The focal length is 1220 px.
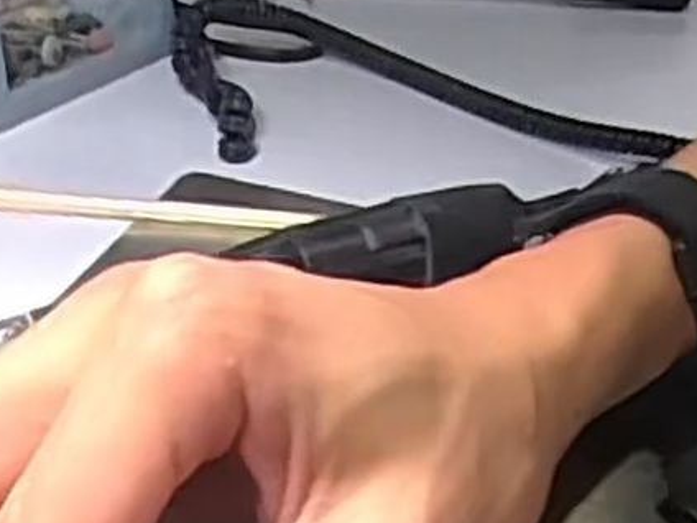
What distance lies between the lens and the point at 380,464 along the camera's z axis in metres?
0.211

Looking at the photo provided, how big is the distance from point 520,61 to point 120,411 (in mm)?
405

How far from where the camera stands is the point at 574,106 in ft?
1.957

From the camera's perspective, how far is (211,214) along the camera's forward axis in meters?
0.393

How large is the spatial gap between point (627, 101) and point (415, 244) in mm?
291

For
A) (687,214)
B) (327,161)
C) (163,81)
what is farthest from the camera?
(327,161)

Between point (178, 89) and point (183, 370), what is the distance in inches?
11.43

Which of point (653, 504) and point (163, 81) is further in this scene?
point (163, 81)

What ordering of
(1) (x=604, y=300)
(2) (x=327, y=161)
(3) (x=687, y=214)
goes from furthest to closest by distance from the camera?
(2) (x=327, y=161) > (3) (x=687, y=214) > (1) (x=604, y=300)

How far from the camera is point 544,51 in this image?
56.3 centimetres

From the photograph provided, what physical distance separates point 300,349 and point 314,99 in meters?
0.326

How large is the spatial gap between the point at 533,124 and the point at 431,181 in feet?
0.226

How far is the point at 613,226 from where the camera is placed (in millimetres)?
281

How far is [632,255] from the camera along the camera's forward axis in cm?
27.1

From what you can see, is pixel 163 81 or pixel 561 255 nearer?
pixel 561 255

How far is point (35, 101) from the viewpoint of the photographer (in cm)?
45.1

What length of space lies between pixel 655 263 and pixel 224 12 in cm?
28.5

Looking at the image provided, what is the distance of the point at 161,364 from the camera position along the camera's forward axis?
198mm

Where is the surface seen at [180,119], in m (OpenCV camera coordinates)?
(-0.061, -0.053, 0.461)

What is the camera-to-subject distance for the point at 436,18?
0.582 meters

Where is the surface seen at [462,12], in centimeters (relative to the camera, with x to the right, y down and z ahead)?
(5.6, -12.2, 58.6)

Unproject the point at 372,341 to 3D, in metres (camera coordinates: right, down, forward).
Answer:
(0.005, 0.014, 0.218)

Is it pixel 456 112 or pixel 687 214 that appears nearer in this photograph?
pixel 687 214
